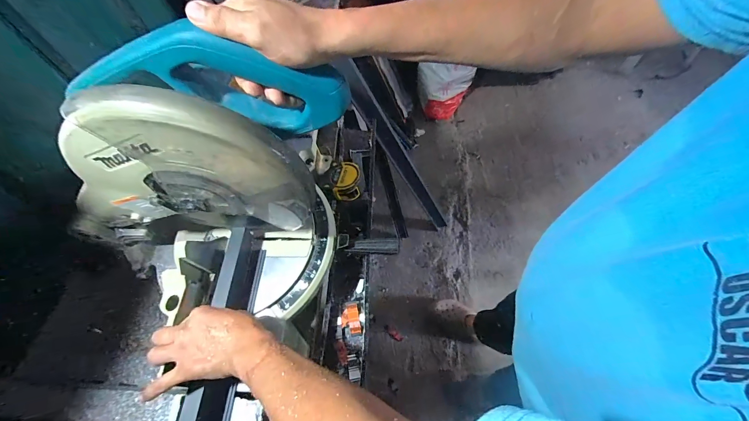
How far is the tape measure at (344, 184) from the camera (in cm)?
63.9
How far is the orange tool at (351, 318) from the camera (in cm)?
57.3
